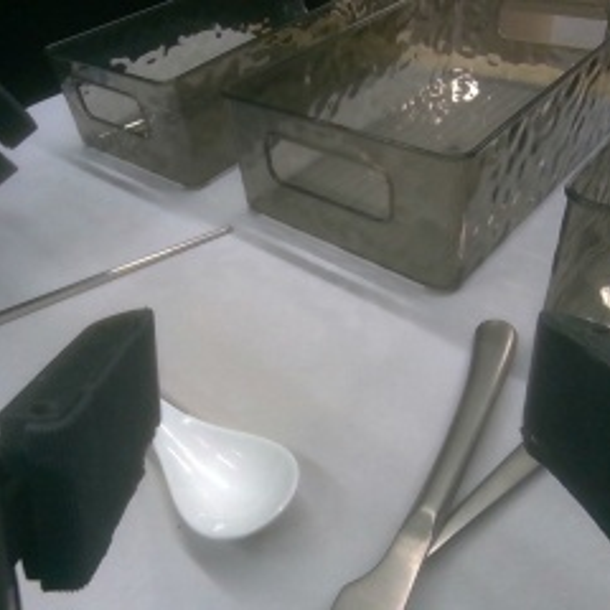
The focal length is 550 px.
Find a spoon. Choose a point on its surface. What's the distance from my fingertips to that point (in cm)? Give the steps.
Where the fingertips would meet: at (335, 337), depth ≈ 11.2 cm
Spoon: at (230, 468), depth ≈ 22.0 cm
Forward = object depth − fingertip depth = 22.0 − 11.2 = 10.8 cm
Right of the fingertips ≈ -3.3 cm
Down from the fingertips ≈ 5.9 cm
Straight-line distance = √(forward² + right² + down²) = √(10.8² + (-3.3)² + 5.9²) = 12.7 cm
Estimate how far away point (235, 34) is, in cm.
53.7
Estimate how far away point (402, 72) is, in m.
0.424
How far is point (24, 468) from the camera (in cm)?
6.7
